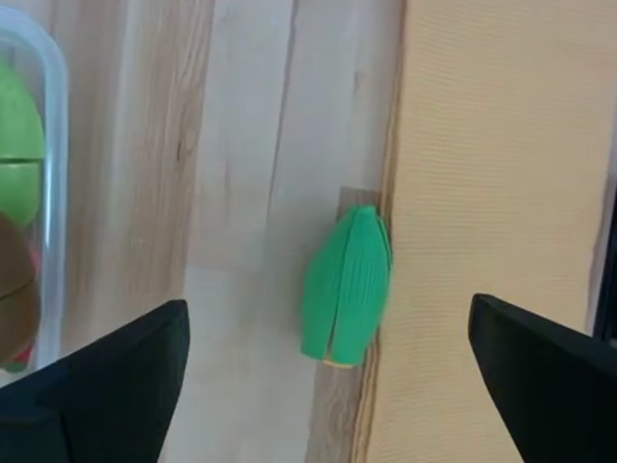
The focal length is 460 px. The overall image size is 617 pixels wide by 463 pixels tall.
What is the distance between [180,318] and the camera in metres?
0.098

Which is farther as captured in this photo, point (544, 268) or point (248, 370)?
point (544, 268)

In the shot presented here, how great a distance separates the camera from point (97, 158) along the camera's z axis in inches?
9.07

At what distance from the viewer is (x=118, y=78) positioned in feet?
0.758

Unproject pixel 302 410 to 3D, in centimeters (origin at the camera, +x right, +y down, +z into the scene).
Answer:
(-0.4, 11.2, 28.3)

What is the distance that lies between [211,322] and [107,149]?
0.110 m

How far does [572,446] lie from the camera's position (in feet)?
0.247

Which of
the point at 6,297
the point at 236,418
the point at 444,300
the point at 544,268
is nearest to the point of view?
the point at 6,297

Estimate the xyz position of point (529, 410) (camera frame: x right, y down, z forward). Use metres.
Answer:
(0.041, 0.033, 0.086)

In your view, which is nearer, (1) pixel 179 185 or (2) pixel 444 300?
(1) pixel 179 185

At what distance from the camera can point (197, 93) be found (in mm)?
245

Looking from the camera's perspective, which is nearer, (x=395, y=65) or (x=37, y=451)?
(x=37, y=451)

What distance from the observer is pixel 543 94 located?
31.4 cm

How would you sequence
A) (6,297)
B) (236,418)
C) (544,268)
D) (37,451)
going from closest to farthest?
(37,451), (6,297), (236,418), (544,268)

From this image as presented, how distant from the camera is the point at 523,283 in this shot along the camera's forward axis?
0.323 meters

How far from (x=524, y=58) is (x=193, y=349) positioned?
0.280m

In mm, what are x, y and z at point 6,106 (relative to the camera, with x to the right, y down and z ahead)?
(-126, -52, 183)

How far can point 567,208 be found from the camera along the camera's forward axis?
13.04 inches

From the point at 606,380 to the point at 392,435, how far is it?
0.820 feet

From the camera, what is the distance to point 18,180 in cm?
18.2

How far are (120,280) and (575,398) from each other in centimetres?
21.9

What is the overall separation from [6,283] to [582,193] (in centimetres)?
35.6

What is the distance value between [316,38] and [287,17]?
0.068 ft
